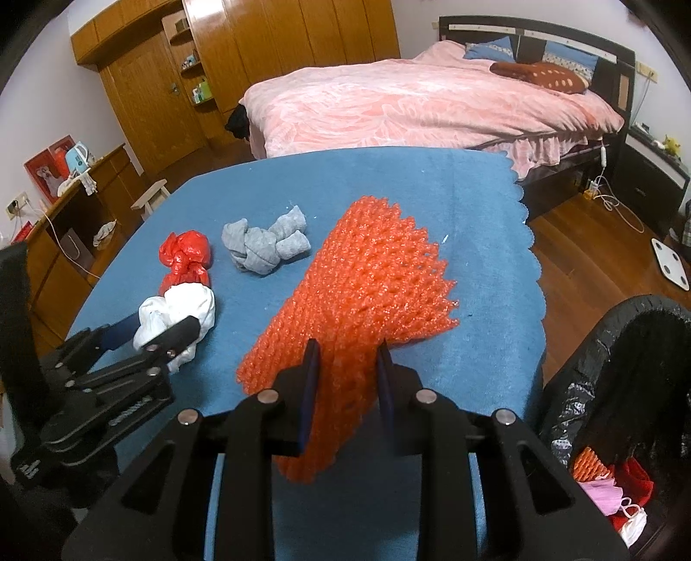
real distance the point at (375, 293) to the point at (213, 395)	134 mm
blue table pixel	(475, 207)
